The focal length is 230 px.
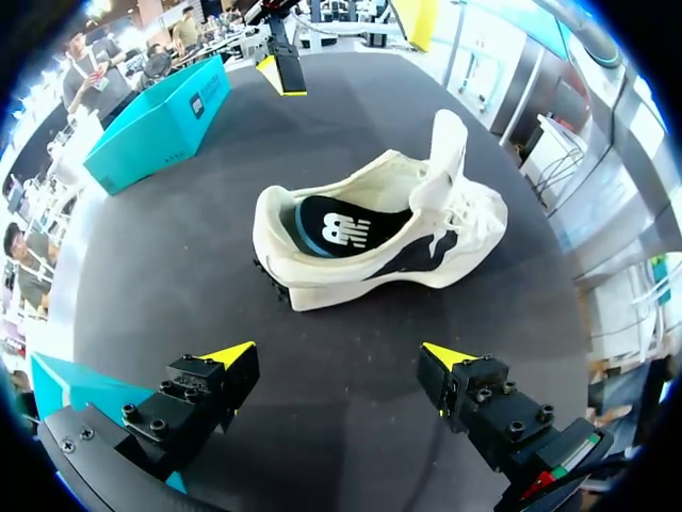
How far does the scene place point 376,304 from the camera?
0.753ft

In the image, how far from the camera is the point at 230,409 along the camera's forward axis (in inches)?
2.66

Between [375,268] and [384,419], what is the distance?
0.153 meters

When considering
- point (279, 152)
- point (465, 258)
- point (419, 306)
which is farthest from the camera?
point (279, 152)

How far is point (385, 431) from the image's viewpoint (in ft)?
0.573

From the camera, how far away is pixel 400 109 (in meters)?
0.393

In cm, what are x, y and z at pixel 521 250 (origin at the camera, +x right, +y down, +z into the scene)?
(27.0, -1.7, 25.4)

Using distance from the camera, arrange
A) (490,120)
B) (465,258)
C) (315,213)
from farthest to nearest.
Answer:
1. (490,120)
2. (465,258)
3. (315,213)

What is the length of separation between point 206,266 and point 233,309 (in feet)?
0.238

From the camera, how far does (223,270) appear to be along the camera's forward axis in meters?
0.246

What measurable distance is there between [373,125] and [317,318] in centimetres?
34.8

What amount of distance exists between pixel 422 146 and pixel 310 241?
1.002 ft

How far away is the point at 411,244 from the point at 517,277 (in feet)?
0.666

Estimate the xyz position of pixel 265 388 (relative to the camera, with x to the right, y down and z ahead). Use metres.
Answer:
(-0.074, 0.128, 0.193)

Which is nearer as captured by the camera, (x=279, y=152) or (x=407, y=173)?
(x=407, y=173)

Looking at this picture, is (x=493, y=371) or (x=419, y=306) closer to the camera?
(x=493, y=371)

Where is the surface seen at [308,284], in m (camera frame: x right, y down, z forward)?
(-0.023, 0.017, 0.170)

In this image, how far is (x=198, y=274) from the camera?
0.243 metres

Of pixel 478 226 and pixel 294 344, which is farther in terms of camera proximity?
pixel 294 344

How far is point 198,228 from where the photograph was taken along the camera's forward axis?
0.889 feet

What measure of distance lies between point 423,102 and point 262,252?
0.519m

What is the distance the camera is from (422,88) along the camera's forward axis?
459 mm

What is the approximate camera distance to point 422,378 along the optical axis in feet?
0.306
